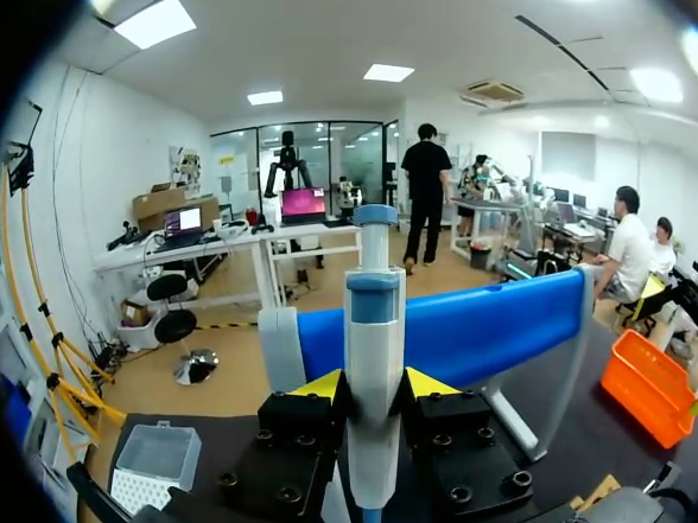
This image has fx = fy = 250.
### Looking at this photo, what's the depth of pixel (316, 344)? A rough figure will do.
13 cm

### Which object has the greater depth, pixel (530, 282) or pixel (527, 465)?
pixel (527, 465)

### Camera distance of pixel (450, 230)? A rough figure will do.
446 cm

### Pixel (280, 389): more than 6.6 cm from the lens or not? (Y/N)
Y

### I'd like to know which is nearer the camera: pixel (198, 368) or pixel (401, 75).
pixel (198, 368)

